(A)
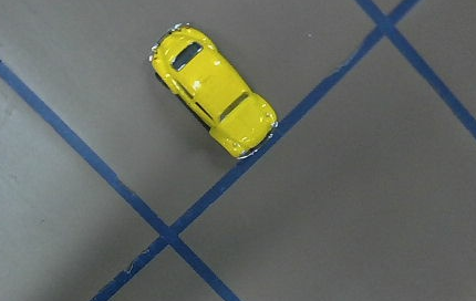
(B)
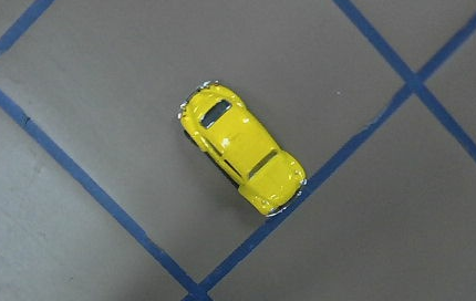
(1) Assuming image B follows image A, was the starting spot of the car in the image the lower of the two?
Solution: no
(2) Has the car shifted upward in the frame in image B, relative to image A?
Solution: no
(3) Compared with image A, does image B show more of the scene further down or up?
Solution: up
